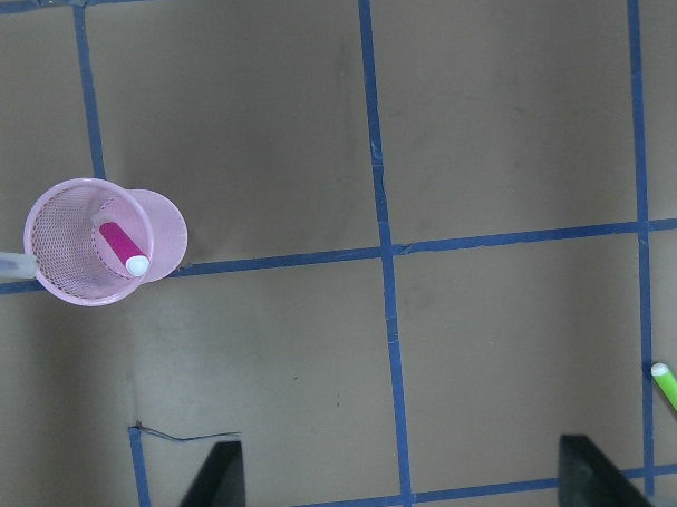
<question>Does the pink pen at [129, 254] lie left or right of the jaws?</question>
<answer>left</answer>
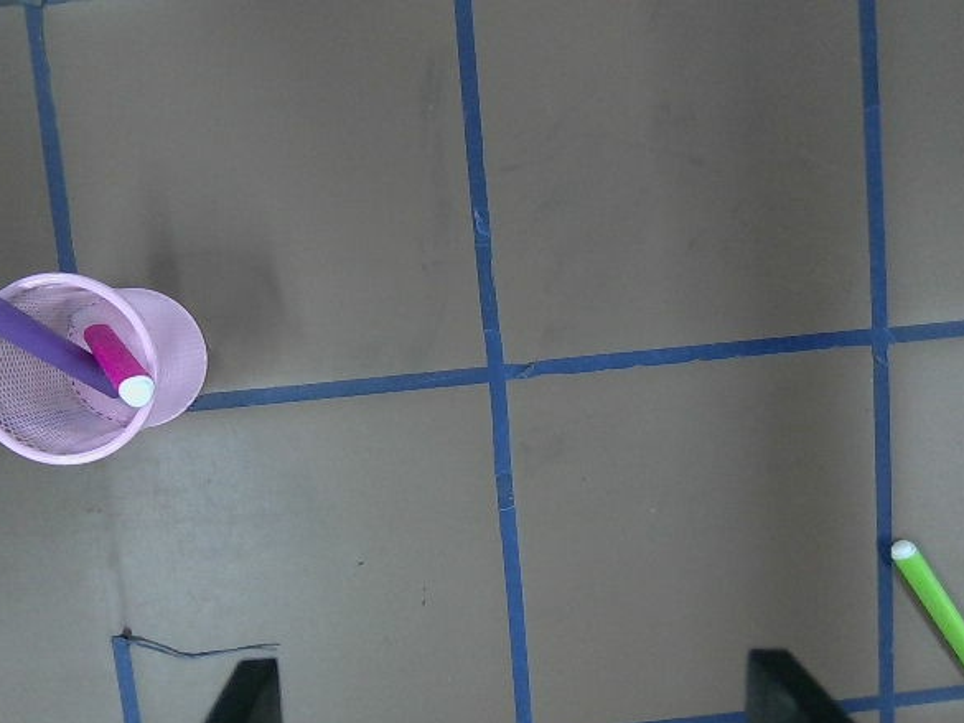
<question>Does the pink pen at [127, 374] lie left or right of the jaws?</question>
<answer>left</answer>
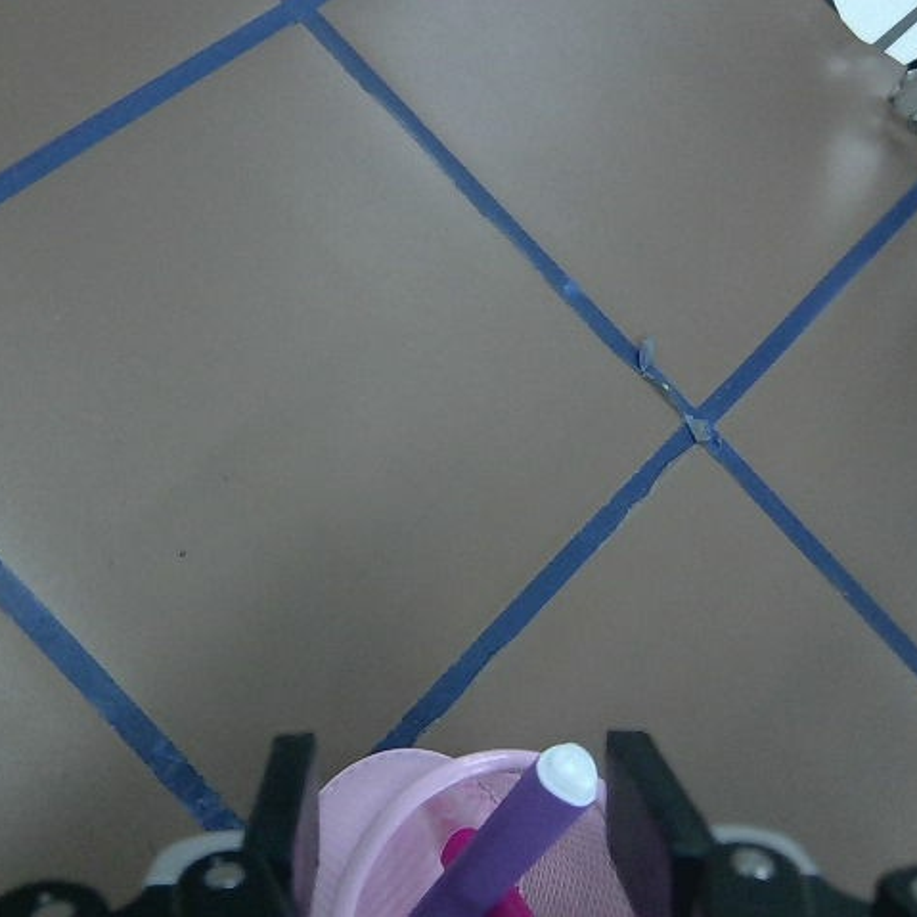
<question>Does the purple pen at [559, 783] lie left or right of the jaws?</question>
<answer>right</answer>
